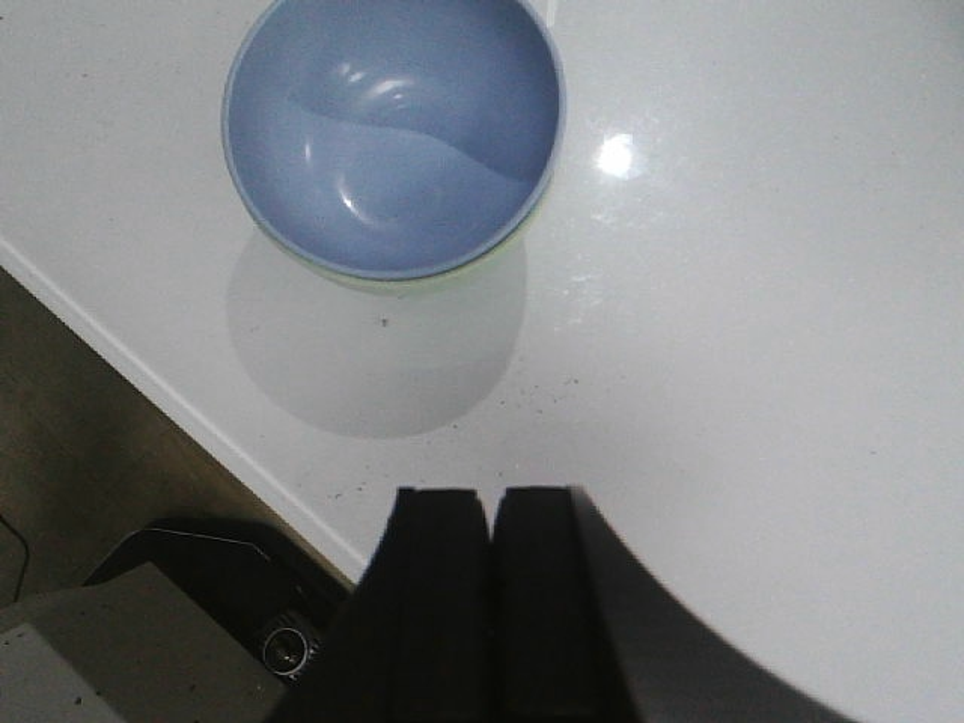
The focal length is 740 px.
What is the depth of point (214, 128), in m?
0.375
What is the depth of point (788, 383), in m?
0.329
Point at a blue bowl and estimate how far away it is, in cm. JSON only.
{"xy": [393, 127], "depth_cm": 35.2}
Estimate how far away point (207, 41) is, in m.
0.390
